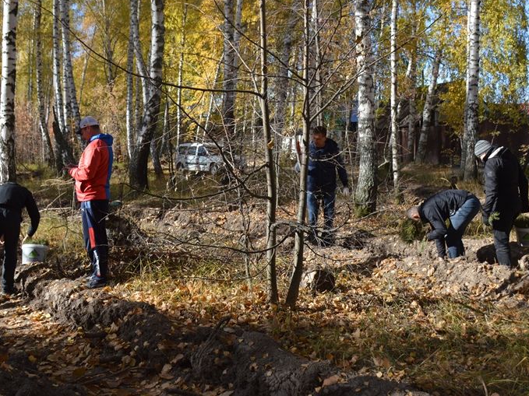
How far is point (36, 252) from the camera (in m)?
6.266
